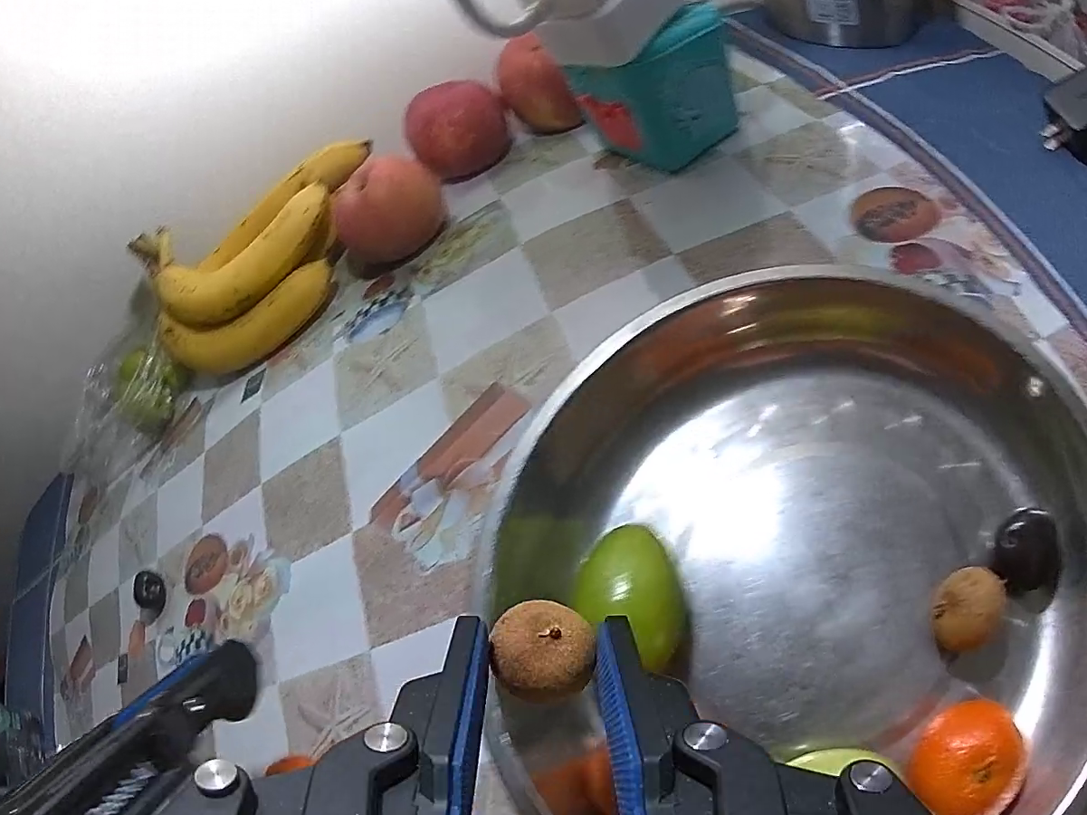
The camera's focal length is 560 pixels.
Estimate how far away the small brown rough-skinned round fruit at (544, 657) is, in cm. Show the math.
Actual size ≈ 2.4 cm
Edges: (538, 599), (549, 697)
Apparent size = √((549 - 538)² + (697 - 599)²) = 99 px
Depth = focal length · actual size / apparent size = 560 · 2.4 / 99 = 13.6 cm
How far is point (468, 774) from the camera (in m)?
0.077
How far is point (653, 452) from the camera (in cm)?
21.5
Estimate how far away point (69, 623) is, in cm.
38.9
